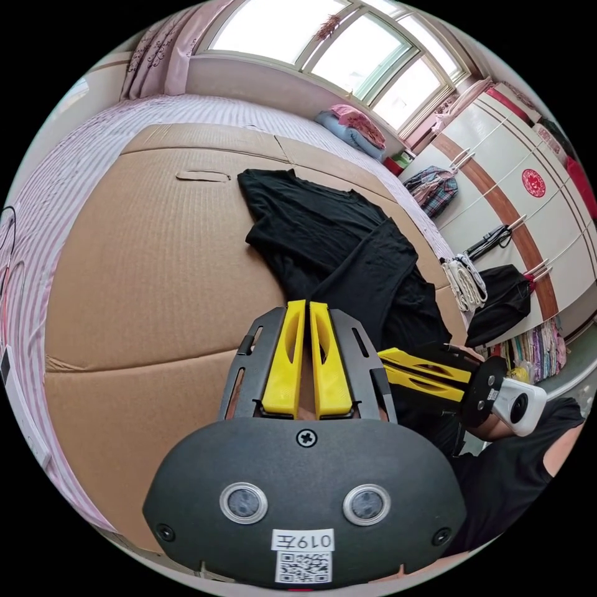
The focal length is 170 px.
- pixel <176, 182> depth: 31 centimetres
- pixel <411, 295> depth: 52 centimetres
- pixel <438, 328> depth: 54 centimetres
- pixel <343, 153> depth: 117 centimetres
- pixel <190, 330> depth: 22 centimetres
